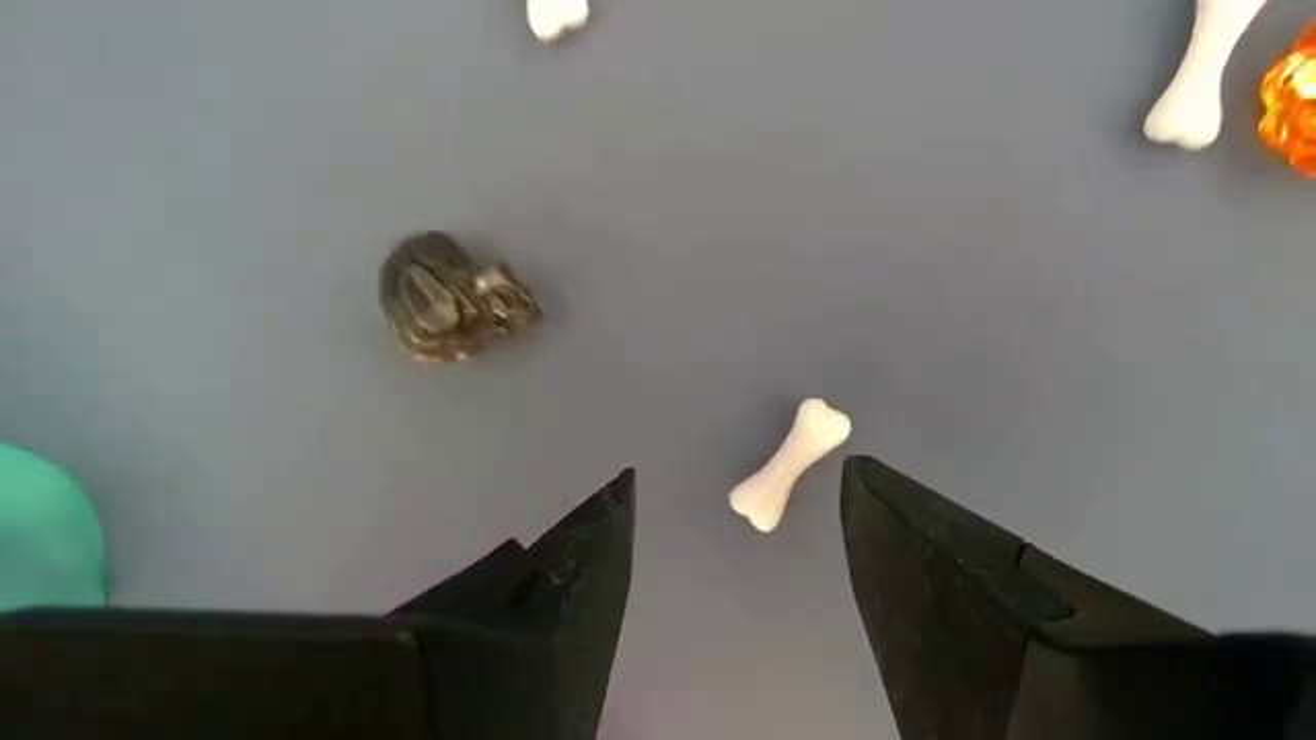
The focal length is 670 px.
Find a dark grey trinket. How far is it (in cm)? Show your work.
Pixel: (455, 301)
Edges: (386, 319), (511, 267)
Apparent size = sqrt((511 - 386)^2 + (319 - 267)^2) = 135 px
Actual size ≈ 2.1 cm
Depth = focal length * actual size / apparent size = 670 * 2.1 / 135 = 10.4 cm
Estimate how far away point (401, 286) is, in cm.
10.4
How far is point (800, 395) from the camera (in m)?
0.114
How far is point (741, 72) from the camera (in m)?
0.104
